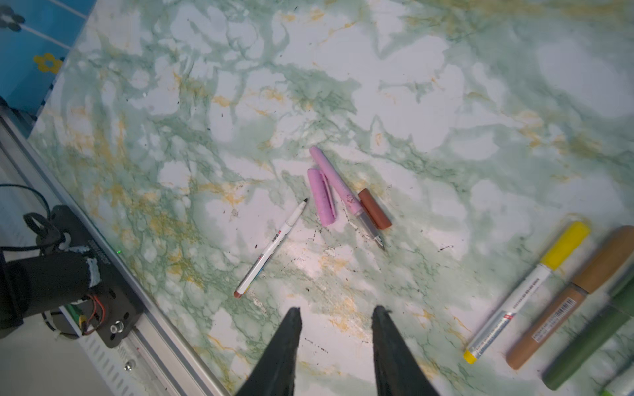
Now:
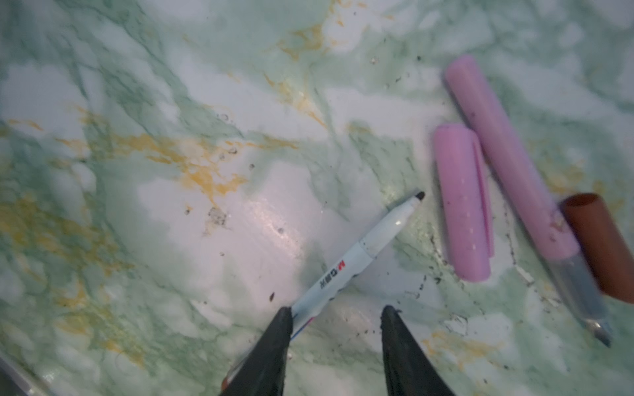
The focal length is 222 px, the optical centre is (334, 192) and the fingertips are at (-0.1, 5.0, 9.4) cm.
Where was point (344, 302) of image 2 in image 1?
[285, 246]
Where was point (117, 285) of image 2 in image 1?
[194, 248]
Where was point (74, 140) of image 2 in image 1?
[184, 188]
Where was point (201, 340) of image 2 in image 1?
[227, 271]
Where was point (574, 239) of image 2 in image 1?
[361, 207]
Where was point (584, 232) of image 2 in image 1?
[366, 204]
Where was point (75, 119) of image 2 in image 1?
[185, 180]
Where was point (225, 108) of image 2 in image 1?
[238, 170]
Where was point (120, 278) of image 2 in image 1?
[195, 244]
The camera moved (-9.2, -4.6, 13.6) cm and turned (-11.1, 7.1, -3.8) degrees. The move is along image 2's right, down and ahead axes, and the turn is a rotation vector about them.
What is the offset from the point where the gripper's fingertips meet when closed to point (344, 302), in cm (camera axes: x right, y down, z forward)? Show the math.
Match in image 1: (285, 246)
Lens distortion: small
With the camera's turn undone = (285, 246) rotated by (11.1, -7.1, 3.8) degrees = (255, 199)
Disparity in y = 199 - 302 = -103 px
Pixels from centre = 199 - 192 = 7 px
Depth = (focal length * move down - pixels from centre * move ahead) / disparity = (222 * (-4.6) - 7 * 13.6) / (-103) = (-1021.2 - 95.2) / (-103) = -1116.4 / (-103) = 10.8 cm
Right of the camera: about 0.5 cm
Down from the camera: about 5.1 cm
From the fingertips = (right, down, depth) - fingertips = (0.5, 5.1, 10.8) - (-0.1, 5.0, 9.4) = (0.6, 0.1, 1.4) cm
If I closed now, would that point be between the fingertips? maybe
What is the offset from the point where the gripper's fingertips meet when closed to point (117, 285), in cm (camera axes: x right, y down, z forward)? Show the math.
Match in image 1: (194, 248)
Lens distortion: small
With the camera's turn undone = (194, 248) rotated by (11.1, -7.1, 3.8) degrees = (154, 196)
Disparity in y = 196 - 285 = -89 px
Pixels from centre = 196 - 192 = 4 px
Depth = (focal length * move down - pixels from centre * move ahead) / disparity = (222 * (-4.6) - 4 * 13.6) / (-89) = (-1021.2 - 54.4) / (-89) = -1075.6 / (-89) = 12.1 cm
Right of the camera: about -12.0 cm
Down from the camera: about 4.7 cm
From the fingertips = (right, down, depth) - fingertips = (-12.0, 4.7, 12.1) - (-0.1, 5.0, 9.4) = (-11.9, -0.3, 2.7) cm
If I closed now, would that point be between the fingertips? no
